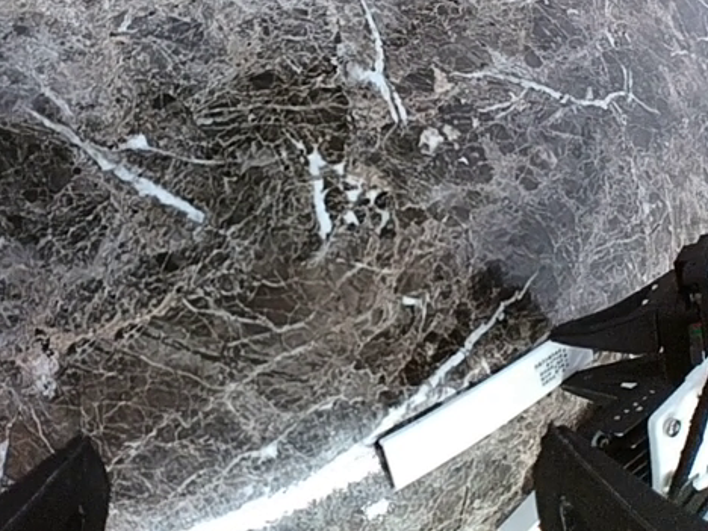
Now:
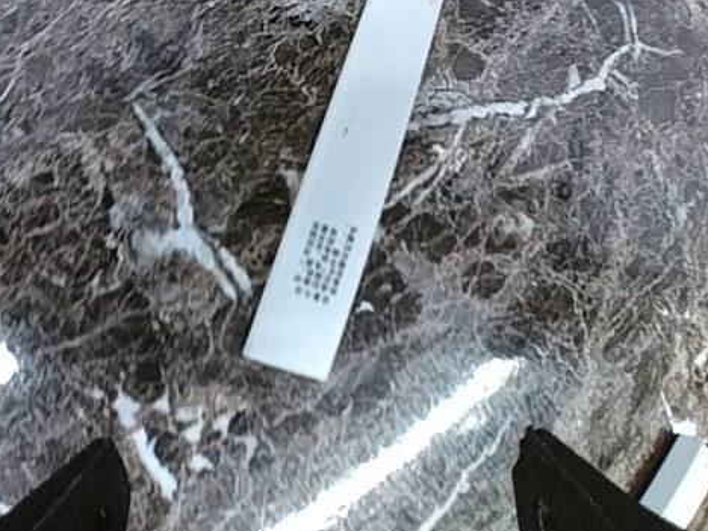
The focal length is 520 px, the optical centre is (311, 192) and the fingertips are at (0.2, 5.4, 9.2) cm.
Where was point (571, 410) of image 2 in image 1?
[568, 296]
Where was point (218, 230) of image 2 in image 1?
[395, 81]
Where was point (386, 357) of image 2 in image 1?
[470, 196]
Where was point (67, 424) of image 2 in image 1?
[271, 158]
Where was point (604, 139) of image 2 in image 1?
[602, 136]
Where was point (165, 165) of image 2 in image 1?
[373, 36]
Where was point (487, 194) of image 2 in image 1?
[534, 131]
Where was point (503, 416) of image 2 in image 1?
[529, 273]
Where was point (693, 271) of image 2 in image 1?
[651, 250]
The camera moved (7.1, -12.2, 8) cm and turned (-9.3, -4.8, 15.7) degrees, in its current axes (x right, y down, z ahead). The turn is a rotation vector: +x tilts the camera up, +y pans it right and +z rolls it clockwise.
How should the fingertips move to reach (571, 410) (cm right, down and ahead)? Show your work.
Same point in image 1: (568, 296)
Lens distortion: too large to triangulate
Depth ≈ 18.9 cm
Right of the camera ≈ 11.1 cm
Down from the camera ≈ 9.3 cm
Offset = (right, down, depth) - fingertips = (11.1, 9.3, 18.9) - (0.2, 5.4, 9.2) = (10.9, 3.9, 9.7) cm
Between the fingers? no
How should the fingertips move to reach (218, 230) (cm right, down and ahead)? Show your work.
Same point in image 1: (395, 81)
Lens distortion: small
Corrected for the turn = (395, 81) rotated by (9.3, 4.8, -15.7) degrees = (398, -39)
Parallax in y = -39 - 230 = -269 px
Pixels from centre = -39 - 192 = -231 px
Depth = (focal length · move down - pixels from centre · move ahead) / parallax = (520 · (-12.2) - (-231) · 8) / (-269) = (-6344 - (-1848)) / (-269) = -4496 / (-269) = 16.7 cm
Right of the camera = (x - centre x) · depth / focal length = (218 - 311) · 16.7 / 520 = -3.0 cm
Down from the camera = (y - centre y) · depth / focal length = (230 - 192) · 16.7 / 520 = 1.2 cm
Offset = (right, down, depth) - fingertips = (-3.0, 1.2, 16.7) - (0.2, 5.4, 9.2) = (-3.2, -4.2, 7.5) cm
Between the fingers? no
